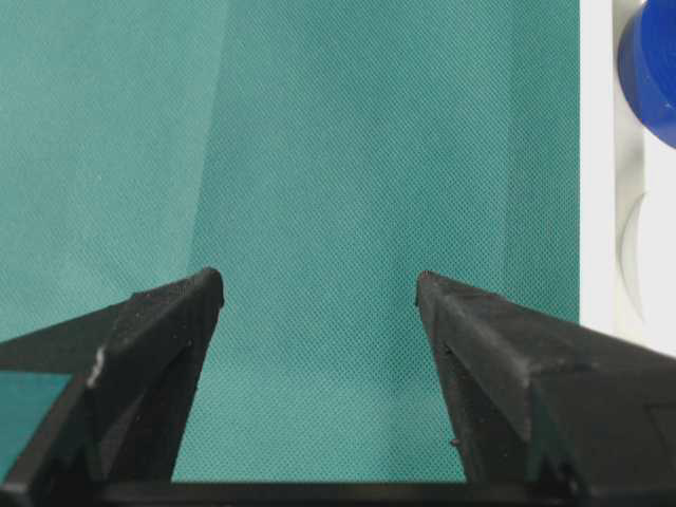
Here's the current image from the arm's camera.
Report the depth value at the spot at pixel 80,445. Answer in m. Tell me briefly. It's 0.084 meters away.
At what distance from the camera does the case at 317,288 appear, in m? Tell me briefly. Maybe 0.247 meters.
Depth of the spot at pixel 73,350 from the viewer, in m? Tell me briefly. The spot at pixel 73,350 sits about 0.097 meters away.
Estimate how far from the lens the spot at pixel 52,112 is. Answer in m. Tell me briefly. The depth is 0.254 meters.
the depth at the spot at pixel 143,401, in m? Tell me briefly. Its depth is about 0.125 meters.
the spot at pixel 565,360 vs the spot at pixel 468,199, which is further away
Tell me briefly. It would be the spot at pixel 468,199.
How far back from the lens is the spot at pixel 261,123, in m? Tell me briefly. Close to 0.258 meters.
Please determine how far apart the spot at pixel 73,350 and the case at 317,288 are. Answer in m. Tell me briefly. 0.154 meters
